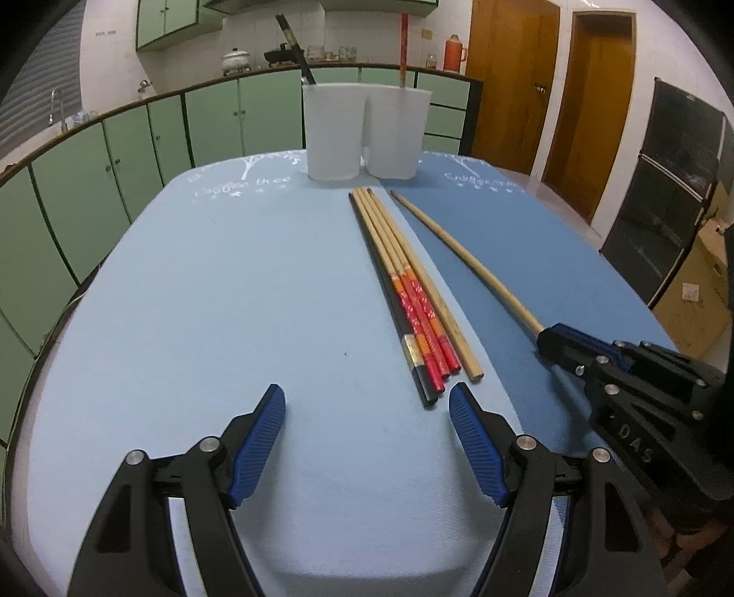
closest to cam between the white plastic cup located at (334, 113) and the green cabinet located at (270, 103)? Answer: the white plastic cup
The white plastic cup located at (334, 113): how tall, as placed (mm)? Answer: roughly 115 millimetres
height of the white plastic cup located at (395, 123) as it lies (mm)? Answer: roughly 113 millimetres
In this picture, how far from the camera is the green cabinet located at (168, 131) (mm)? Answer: roughly 1265 millimetres
